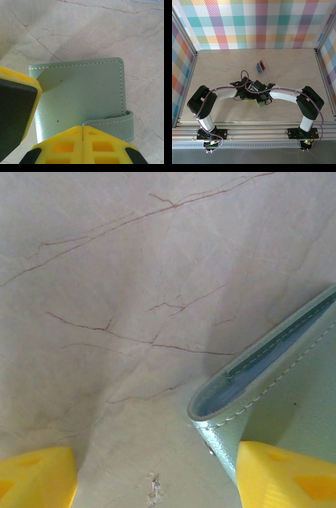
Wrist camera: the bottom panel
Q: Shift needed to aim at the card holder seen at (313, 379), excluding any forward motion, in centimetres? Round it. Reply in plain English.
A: For a straight-on approach to the card holder seen at (313, 379), shift the end effector 5 centimetres to the right and 2 centimetres up.
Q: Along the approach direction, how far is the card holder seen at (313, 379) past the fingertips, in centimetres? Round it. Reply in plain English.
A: Measured along the approach axis, the fingertips are short of the card holder seen at (313, 379) by 1 centimetre.
